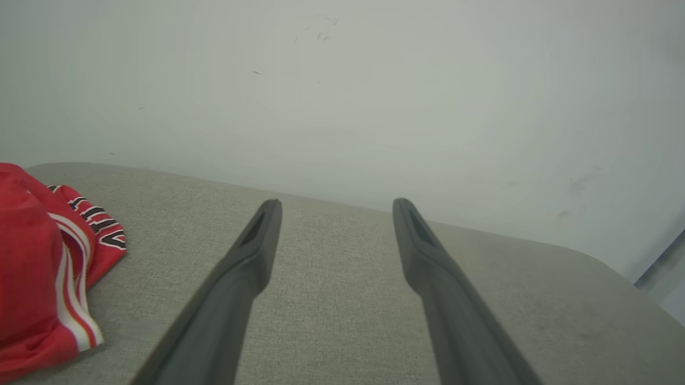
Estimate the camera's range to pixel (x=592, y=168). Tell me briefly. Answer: Pixel (x=592, y=168) sits 0.699 m from the camera.
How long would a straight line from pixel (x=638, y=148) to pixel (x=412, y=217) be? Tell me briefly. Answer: The Euclidean distance from pixel (x=638, y=148) to pixel (x=412, y=217) measures 0.968 m.
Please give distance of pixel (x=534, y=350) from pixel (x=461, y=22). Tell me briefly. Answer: The distance of pixel (x=534, y=350) from pixel (x=461, y=22) is about 0.549 m.
